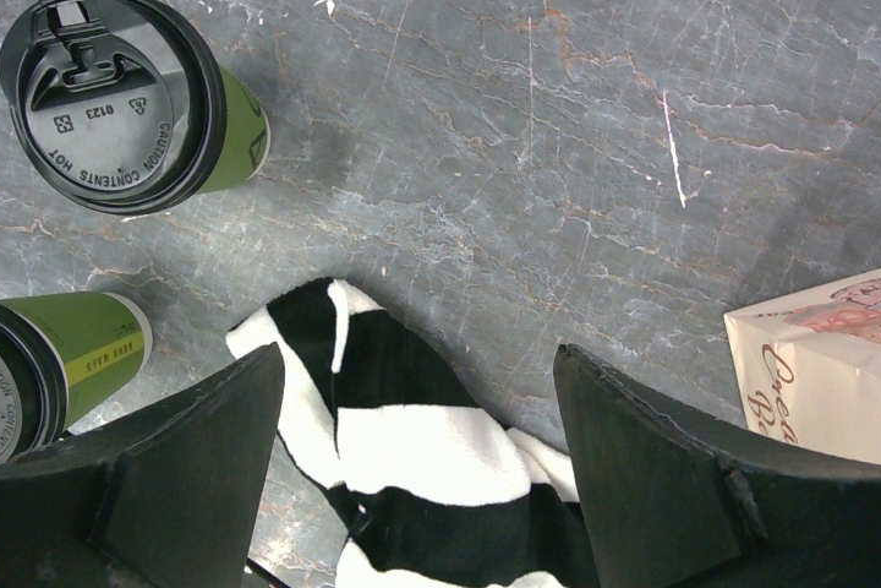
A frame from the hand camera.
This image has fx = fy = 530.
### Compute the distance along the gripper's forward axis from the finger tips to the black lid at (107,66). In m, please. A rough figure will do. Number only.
0.12

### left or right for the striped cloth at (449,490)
right

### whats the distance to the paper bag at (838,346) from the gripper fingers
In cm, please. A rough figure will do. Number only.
21

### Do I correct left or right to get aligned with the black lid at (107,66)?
left

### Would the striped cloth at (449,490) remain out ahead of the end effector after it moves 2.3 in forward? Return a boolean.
False

